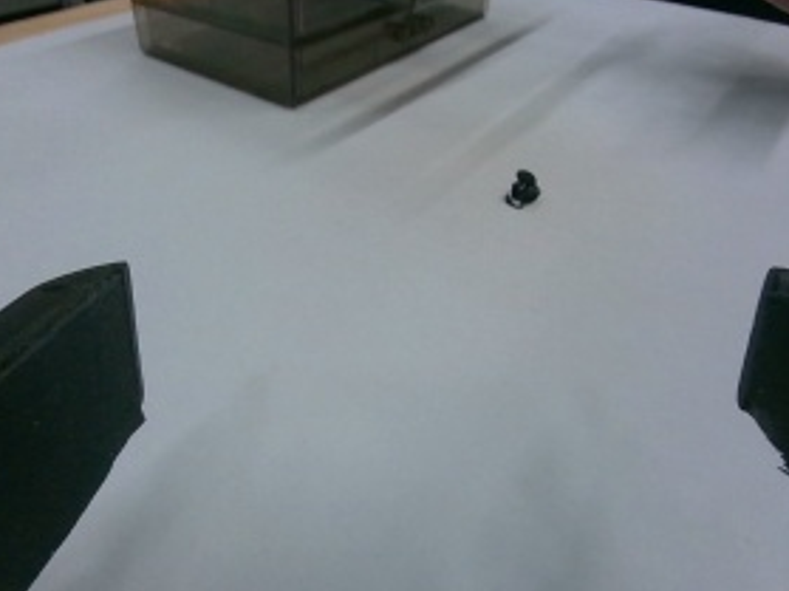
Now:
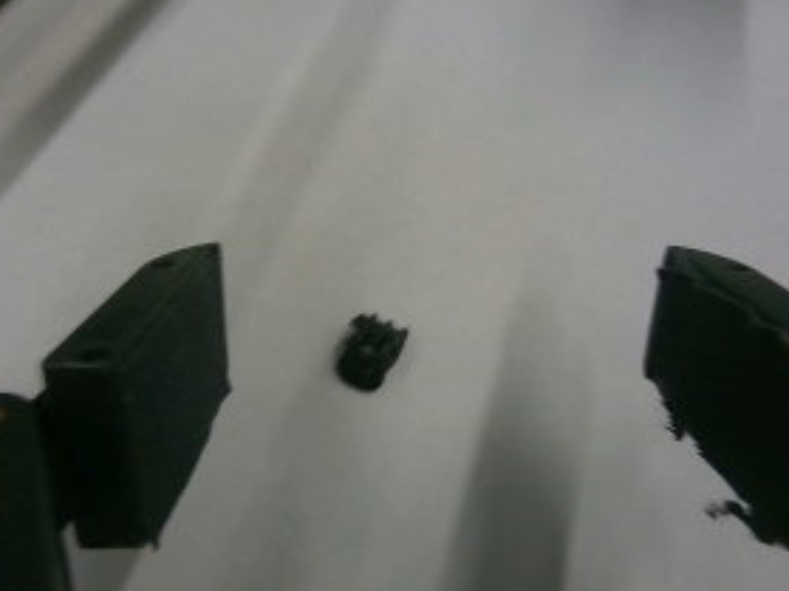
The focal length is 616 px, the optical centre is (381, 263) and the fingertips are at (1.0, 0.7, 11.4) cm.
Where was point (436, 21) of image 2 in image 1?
[589, 104]
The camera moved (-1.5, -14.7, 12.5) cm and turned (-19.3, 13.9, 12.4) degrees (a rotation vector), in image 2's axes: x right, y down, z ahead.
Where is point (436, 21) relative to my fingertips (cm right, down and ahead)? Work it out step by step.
In image 1: (589, 104)
Lens distortion: small
With the camera's turn undone = (589, 104) rotated by (19.3, -13.9, -12.4) degrees = (386, -166)
Disparity in y = -166 - 21 = -187 px
Pixels from centre = -166 - 263 = -429 px
Depth = (focal length · move down - pixels from centre · move ahead) / disparity = (616 · (-14.7) - (-429) · 12.5) / (-187) = (-9055.2 - (-5362.5)) / (-187) = -3692.7 / (-187) = 19.7 cm
Right of the camera = (x - centre x) · depth / focal length = (436 - 381) · 19.7 / 616 = 1.8 cm
Down from the camera = (y - centre y) · depth / focal length = (21 - 263) · 19.7 / 616 = -7.7 cm
From the fingertips = (right, down, depth) - fingertips = (1.8, -7.7, 19.7) - (1.0, 0.7, 11.4) = (0.8, -8.4, 8.3) cm
Would the fingertips close on that exact spot? no
